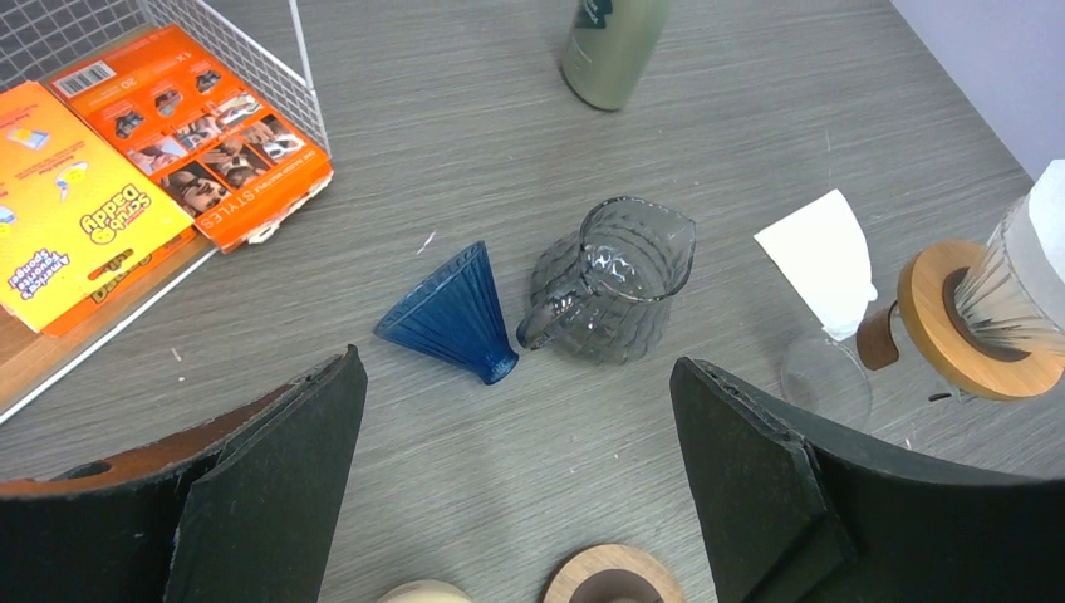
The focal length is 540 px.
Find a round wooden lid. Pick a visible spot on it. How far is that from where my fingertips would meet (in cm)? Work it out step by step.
Where the fingertips would meet: at (520, 369), depth: about 14.9 cm
Round wooden lid: at (612, 574), depth: about 34.1 cm
Forward = object depth - fingertip depth = 34.1 - 14.9 = 19.2 cm
Right of the fingertips: about 5.4 cm
Down from the fingertips: about 15.4 cm
Straight-line distance = sqrt(forward^2 + right^2 + down^2) = sqrt(19.2^2 + 5.4^2 + 15.4^2) = 25.2 cm
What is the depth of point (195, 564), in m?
0.07
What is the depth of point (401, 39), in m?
0.51
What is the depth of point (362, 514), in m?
0.34
